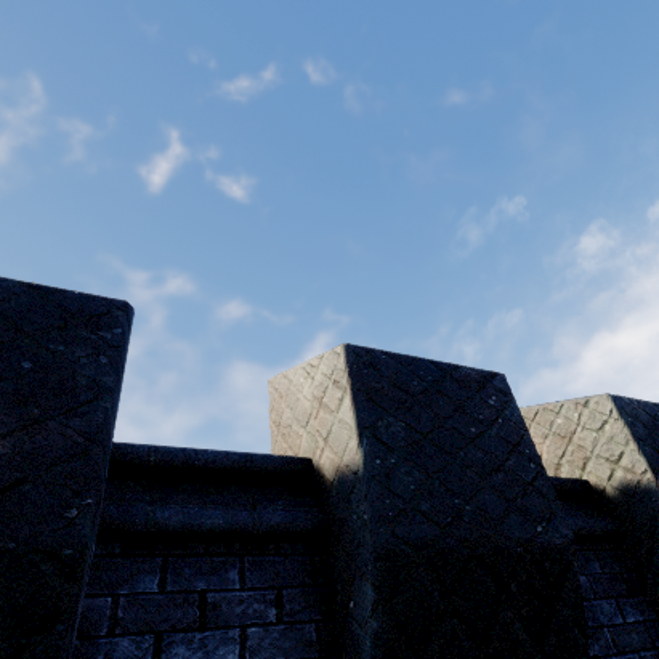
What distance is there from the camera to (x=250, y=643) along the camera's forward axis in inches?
97.8

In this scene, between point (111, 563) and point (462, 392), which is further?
point (462, 392)

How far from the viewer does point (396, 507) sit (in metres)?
2.62

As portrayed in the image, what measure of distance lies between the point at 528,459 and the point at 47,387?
270cm

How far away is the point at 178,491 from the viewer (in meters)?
2.79

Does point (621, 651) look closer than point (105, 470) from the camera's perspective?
No

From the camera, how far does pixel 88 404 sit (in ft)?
7.44

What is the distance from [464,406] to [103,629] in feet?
7.16

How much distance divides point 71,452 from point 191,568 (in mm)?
856

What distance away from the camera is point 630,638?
342cm

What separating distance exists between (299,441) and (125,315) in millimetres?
1434

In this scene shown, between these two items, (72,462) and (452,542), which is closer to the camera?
(72,462)

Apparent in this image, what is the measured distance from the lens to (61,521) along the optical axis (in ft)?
6.46

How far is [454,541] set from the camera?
265 cm

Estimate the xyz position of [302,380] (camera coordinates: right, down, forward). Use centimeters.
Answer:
(-17, 35, 363)

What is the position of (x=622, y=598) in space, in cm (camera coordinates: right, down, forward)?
(203, 185, 360)

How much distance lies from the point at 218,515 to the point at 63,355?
3.52ft

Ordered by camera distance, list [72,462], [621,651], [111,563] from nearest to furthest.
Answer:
[72,462], [111,563], [621,651]

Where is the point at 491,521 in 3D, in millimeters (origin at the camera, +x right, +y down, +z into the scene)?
(884, 1031, 2820)

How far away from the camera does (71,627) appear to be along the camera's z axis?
6.27 ft

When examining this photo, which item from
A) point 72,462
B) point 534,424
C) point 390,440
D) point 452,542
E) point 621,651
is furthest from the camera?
point 534,424

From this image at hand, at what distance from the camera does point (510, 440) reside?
3.29 metres

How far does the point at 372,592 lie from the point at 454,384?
55.8 inches
